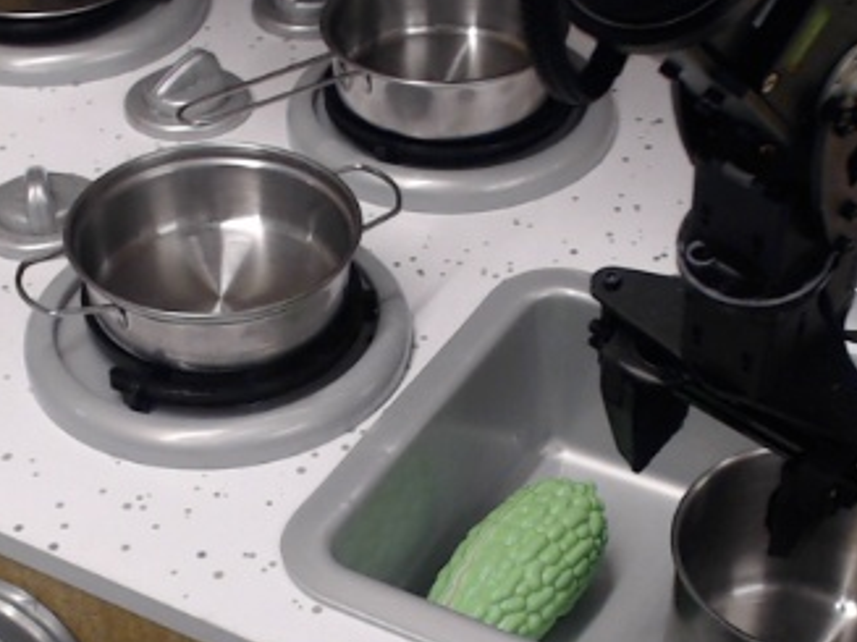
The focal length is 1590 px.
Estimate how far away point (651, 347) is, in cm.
47.4
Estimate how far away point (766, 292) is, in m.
0.401
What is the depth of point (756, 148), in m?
0.382
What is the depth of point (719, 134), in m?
0.385
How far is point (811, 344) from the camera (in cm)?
44.7
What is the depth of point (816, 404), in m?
0.437
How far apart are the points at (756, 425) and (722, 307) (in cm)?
6.2
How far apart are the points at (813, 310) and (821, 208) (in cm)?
6.3
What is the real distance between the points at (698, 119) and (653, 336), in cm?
7.9
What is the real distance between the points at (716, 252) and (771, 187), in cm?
3.5
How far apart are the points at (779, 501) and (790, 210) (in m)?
0.108
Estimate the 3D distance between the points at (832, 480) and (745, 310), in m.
0.065
